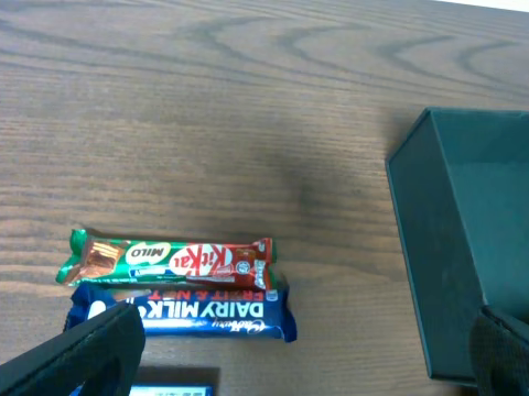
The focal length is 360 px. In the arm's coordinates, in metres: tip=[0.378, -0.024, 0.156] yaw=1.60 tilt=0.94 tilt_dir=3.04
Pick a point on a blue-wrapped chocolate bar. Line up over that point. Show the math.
Blue-wrapped chocolate bar: at (202, 312)
Where the gripper would land: (256, 357)
Gap right in the picture ≈ -0.037 m
Gap up in the picture ≈ 0.025 m
Picture right, in the arm's axes = (cos(yaw), sin(yaw)) = (cos(1.60), sin(1.60)) = (-0.029, 1.000)
Picture up, in the arm's axes = (-sin(yaw), cos(yaw)) = (-1.000, -0.029)
Move = gap right × picture right + gap up × picture up = -0.037 × (-0.029, 1.000) + 0.025 × (-1.000, -0.029) = (-0.024, -0.038) m
Target = tip + move = (0.378, -0.024) + (-0.024, -0.038) = (0.354, -0.062) m
Distance to move = √((-0.024)² + (-0.038)²) = 0.045 m
Already lined up (within 0.02 m)? 0.045 ≥ 0.02, so no
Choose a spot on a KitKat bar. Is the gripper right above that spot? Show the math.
KitKat bar: at (110, 259)
Where the gripper would land: (256, 357)
Gap right in the picture ≈ -0.099 m
Gap up in the picture ≈ 0.056 m
Picture right, in the arm's axes = (cos(yaw), sin(yaw)) = (cos(1.60), sin(1.60)) = (-0.029, 1.000)
Picture up, in the arm's axes = (-sin(yaw), cos(yaw)) = (-1.000, -0.029)
Move = gap right × picture right + gap up × picture up = -0.099 × (-0.029, 1.000) + 0.056 × (-1.000, -0.029) = (-0.053, -0.101) m
Target = tip + move = (0.378, -0.024) + (-0.053, -0.101) = (0.325, -0.125) m
Distance to move = √((-0.053)² + (-0.101)²) = 0.114 m
Lined up (within 0.02 m)? 0.114 ≥ 0.02, so no
